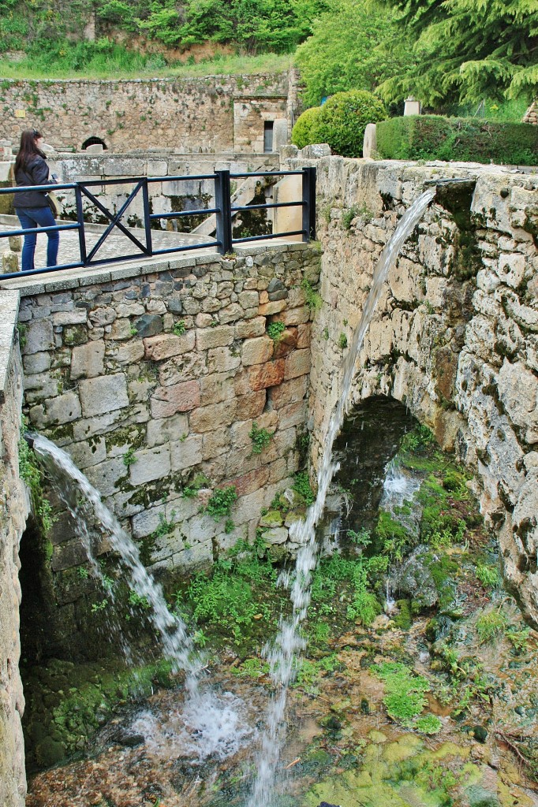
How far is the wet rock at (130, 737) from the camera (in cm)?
506.2
